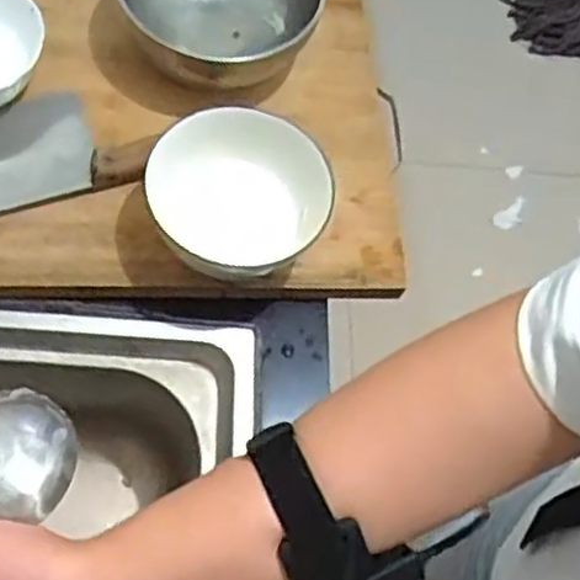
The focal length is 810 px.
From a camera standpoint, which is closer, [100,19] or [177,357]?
[177,357]

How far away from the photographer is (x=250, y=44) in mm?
709

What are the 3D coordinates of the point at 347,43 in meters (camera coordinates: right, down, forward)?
(0.052, -0.224, 0.734)

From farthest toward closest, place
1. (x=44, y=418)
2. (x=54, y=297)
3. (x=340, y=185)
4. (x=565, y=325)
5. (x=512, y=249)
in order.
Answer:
1. (x=512, y=249)
2. (x=340, y=185)
3. (x=54, y=297)
4. (x=44, y=418)
5. (x=565, y=325)

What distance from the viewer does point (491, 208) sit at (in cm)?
159.7

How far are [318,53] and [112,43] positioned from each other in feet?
0.618

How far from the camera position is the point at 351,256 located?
65.2 cm

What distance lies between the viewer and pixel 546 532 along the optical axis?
0.485m

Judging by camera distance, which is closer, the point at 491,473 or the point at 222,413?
the point at 491,473

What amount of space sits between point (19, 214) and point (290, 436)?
34.9cm

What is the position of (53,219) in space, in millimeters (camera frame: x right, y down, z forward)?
(-184, -54, 614)

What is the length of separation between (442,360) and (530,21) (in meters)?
1.850

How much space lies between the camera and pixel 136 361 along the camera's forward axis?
615mm

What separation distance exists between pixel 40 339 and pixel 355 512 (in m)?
0.336

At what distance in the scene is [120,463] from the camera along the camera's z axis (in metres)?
0.737

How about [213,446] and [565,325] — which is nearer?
[565,325]

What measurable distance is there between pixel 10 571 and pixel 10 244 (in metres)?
0.320

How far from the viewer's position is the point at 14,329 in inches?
23.27

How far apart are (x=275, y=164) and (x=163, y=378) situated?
0.612ft

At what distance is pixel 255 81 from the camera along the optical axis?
0.662 metres

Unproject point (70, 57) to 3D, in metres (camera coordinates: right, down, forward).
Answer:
(-0.195, -0.207, 0.693)

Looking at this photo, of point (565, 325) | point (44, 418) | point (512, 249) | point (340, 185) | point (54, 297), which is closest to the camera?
point (565, 325)

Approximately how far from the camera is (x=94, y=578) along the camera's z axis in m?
0.335
